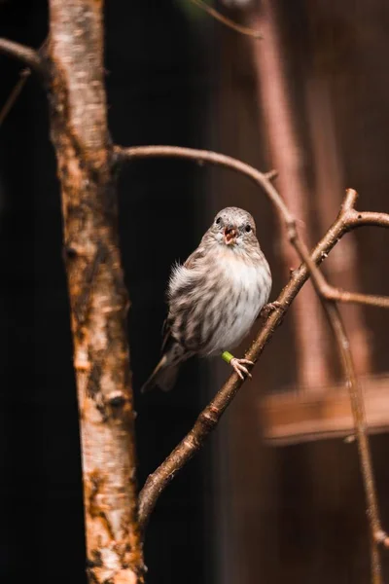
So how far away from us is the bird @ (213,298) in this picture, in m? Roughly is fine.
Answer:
0.69
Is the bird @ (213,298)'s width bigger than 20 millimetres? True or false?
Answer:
True
